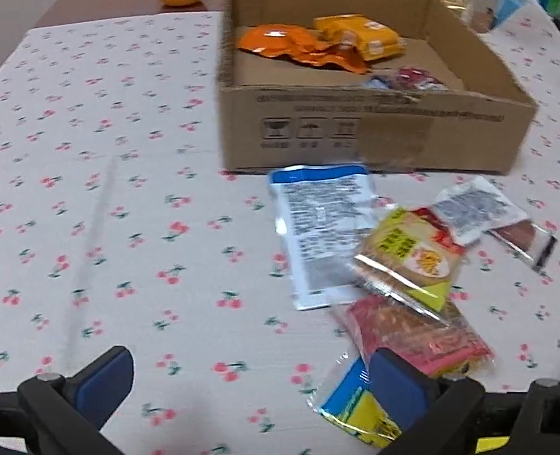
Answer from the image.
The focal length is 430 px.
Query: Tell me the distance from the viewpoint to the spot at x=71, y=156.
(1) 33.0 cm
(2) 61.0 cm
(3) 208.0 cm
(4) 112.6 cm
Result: 1
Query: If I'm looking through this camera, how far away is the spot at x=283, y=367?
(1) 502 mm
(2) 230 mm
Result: 2
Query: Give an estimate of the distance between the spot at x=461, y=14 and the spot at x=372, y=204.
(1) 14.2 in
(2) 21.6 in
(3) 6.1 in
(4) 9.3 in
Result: 1
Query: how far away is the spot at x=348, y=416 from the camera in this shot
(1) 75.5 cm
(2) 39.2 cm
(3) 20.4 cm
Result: 3
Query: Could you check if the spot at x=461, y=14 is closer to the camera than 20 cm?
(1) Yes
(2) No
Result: 2
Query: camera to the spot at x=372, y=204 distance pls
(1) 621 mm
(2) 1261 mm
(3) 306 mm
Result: 3
